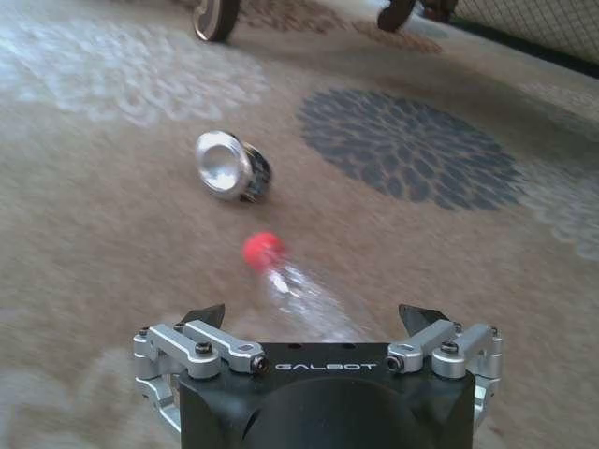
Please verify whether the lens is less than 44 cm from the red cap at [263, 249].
Yes.
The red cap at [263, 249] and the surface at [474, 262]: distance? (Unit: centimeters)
Around 23.8 cm.
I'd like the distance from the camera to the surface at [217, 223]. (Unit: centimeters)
Around 35.8 cm.
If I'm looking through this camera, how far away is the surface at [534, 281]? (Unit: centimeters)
Around 38.0 cm.
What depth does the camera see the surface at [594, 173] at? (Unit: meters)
Around 0.622 m.
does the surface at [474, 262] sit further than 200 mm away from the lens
Yes.
